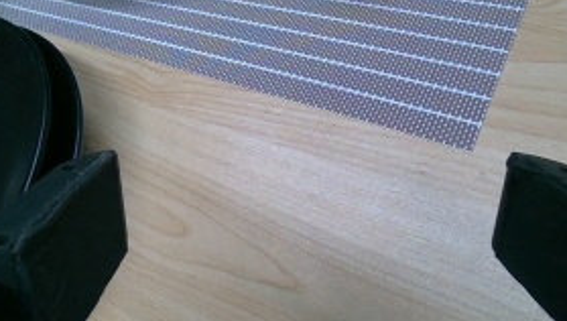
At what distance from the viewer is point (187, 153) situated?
0.616ft

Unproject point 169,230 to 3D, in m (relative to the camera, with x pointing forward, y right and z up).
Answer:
(0.171, -0.044, -0.027)

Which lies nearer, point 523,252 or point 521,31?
point 523,252

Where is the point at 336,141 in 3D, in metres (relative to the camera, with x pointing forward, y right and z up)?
(0.175, 0.021, 0.008)

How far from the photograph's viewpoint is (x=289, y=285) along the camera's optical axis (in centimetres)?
15.0

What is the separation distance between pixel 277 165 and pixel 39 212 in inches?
4.47

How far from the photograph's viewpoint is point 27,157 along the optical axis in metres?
0.165

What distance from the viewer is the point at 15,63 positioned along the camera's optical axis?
19.5 cm

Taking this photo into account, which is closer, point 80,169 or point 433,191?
point 80,169

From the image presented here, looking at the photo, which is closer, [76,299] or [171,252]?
[76,299]

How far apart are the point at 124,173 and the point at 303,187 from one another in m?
0.079

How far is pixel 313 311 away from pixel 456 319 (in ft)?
0.142

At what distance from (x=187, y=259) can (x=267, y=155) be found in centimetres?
5.1

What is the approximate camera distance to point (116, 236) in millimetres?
92

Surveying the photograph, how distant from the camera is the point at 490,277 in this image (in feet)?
0.454

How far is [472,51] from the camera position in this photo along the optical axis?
18.4 cm

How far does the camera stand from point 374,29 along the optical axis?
201 mm

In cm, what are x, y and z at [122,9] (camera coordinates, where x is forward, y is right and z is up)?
(25.1, -9.2, 8.7)

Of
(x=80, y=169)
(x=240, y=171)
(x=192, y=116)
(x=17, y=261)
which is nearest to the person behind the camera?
(x=17, y=261)

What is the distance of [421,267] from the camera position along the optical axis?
0.144 m

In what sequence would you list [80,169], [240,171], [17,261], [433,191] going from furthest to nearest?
1. [240,171]
2. [433,191]
3. [80,169]
4. [17,261]

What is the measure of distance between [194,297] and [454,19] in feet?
0.520
